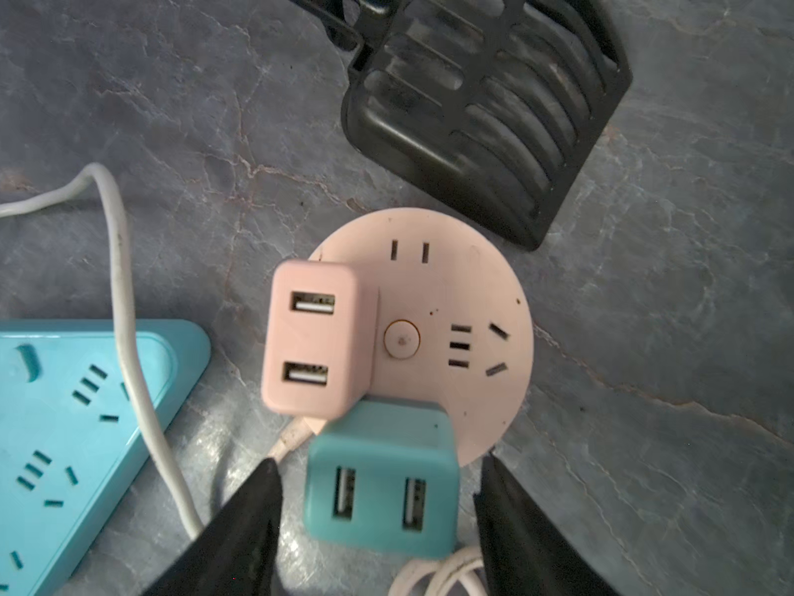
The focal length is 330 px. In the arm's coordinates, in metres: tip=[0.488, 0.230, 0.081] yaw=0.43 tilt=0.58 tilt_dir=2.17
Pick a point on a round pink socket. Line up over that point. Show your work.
Round pink socket: pixel (460, 289)
Going straight down, the gripper lands at: (375, 483)
Offset right in the picture ≈ 0.030 m
Offset up in the picture ≈ 0.057 m
Picture right, in the arm's axes = (cos(yaw), sin(yaw)) = (cos(0.43), sin(0.43)) = (0.909, 0.417)
Picture up, in the arm's axes = (-sin(yaw), cos(yaw)) = (-0.417, 0.909)
Move = offset right · picture right + offset up · picture up = 0.030 · (0.909, 0.417) + 0.057 · (-0.417, 0.909) = (0.004, 0.064) m
Goal = tip + move = (0.488, 0.230) + (0.004, 0.064) = (0.492, 0.294) m
Distance to move = √(0.004² + 0.064²) = 0.064 m
Lined up before the move (within 0.02 m)? 0.064 ≥ 0.02, so no
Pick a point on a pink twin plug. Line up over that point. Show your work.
Pink twin plug: pixel (315, 341)
Going straight down, the gripper lands at: (375, 483)
Offset right in the picture ≈ -0.017 m
Offset up in the picture ≈ 0.037 m
Picture right, in the arm's axes = (cos(yaw), sin(yaw)) = (cos(0.43), sin(0.43)) = (0.909, 0.417)
Picture up, in the arm's axes = (-sin(yaw), cos(yaw)) = (-0.417, 0.909)
Move = offset right · picture right + offset up · picture up = -0.017 · (0.909, 0.417) + 0.037 · (-0.417, 0.909) = (-0.031, 0.027) m
Goal = tip + move = (0.488, 0.230) + (-0.031, 0.027) = (0.457, 0.257) m
Distance to move = √((-0.031)² + 0.027²) = 0.041 m
Lined up before the move (within 0.02 m)? 0.041 ≥ 0.02, so no
